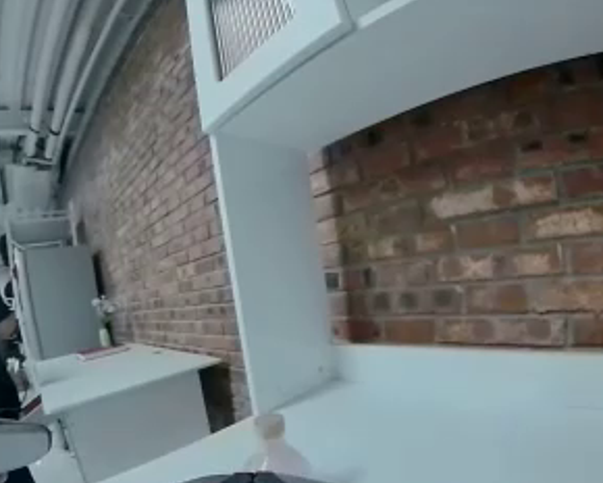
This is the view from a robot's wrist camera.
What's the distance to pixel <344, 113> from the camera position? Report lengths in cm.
55.3 cm or so.
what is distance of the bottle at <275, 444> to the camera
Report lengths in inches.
The depth is 10.0 in.
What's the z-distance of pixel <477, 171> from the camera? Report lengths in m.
0.544 m, roughly.
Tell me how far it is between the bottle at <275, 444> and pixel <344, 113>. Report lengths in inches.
Somewhere around 20.4 in.
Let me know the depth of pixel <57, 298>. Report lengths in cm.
Somewhere near 178.4 cm.
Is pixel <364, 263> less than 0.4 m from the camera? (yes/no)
No.
